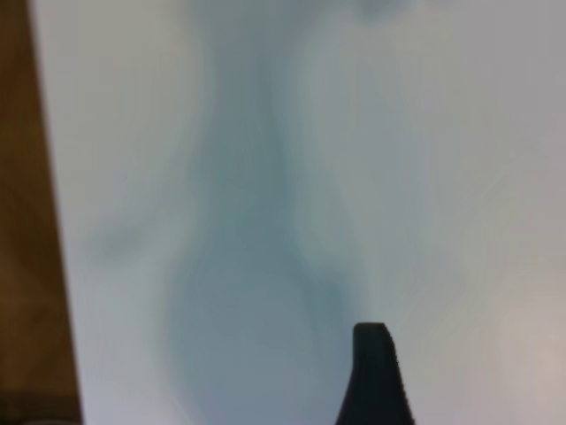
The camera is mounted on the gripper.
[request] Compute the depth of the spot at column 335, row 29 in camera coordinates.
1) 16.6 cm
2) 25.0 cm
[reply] 2
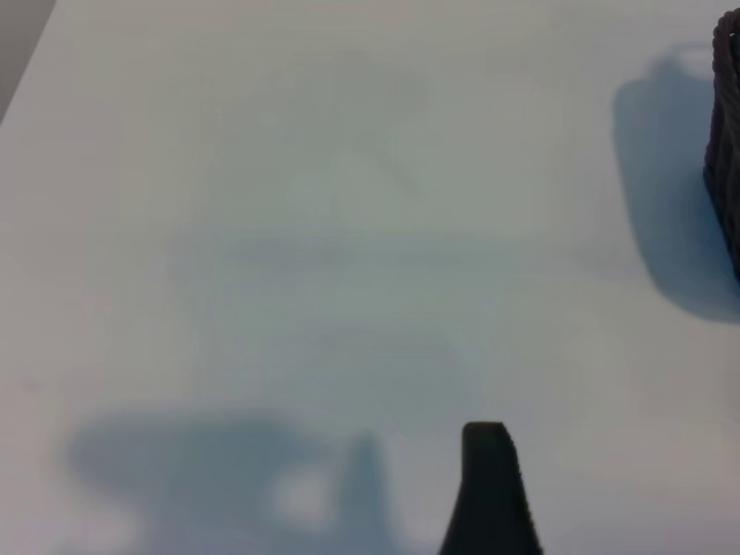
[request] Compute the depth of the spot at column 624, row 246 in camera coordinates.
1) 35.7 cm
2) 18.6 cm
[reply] 1
